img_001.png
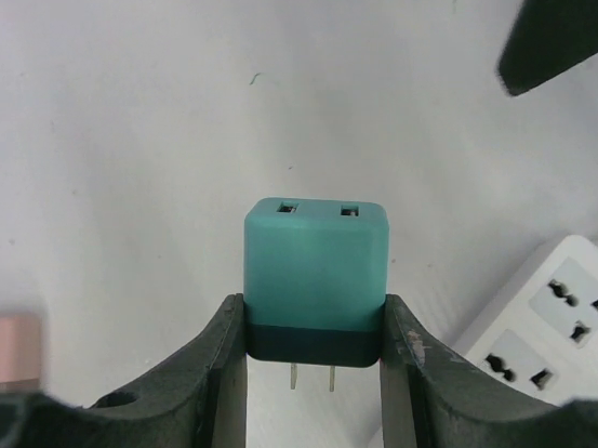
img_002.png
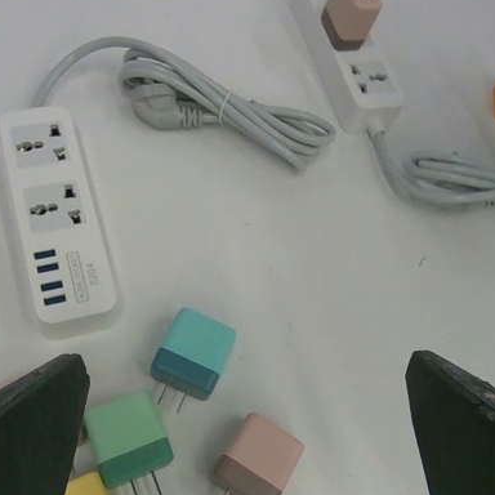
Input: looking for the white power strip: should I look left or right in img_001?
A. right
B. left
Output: A
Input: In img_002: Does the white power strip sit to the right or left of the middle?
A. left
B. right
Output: A
